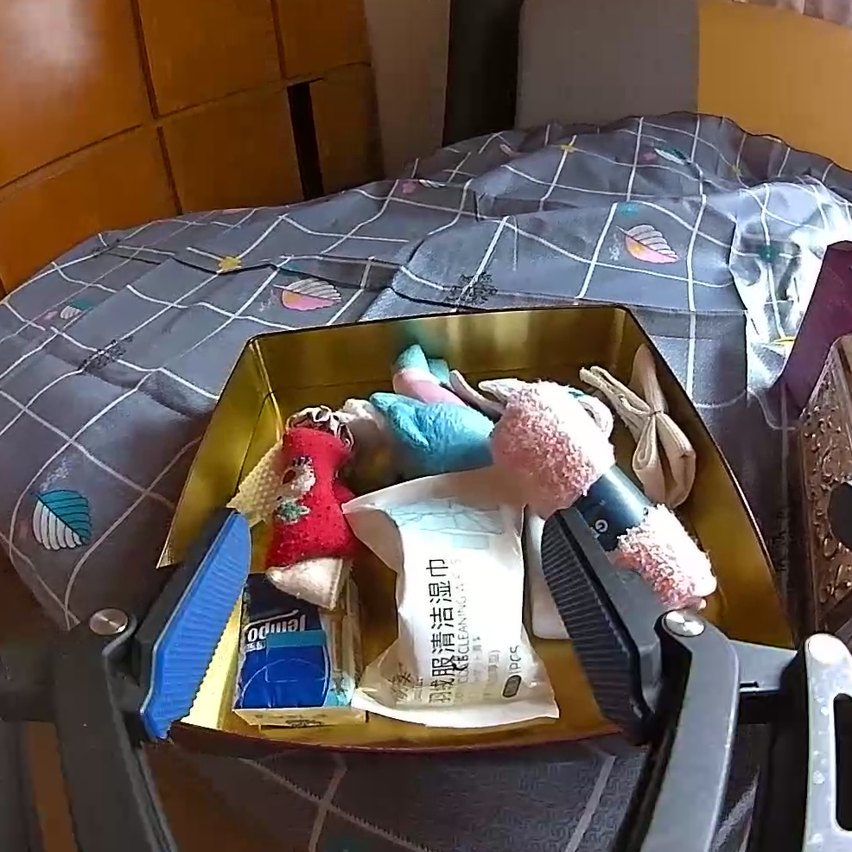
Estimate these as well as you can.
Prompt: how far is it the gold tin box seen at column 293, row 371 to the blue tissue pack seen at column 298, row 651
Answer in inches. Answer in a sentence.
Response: It comes to 8.9 inches.

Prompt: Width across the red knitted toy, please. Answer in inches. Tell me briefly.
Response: Somewhere near 1.3 inches.

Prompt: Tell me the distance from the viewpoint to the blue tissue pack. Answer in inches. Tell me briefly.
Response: Close to 7.9 inches.

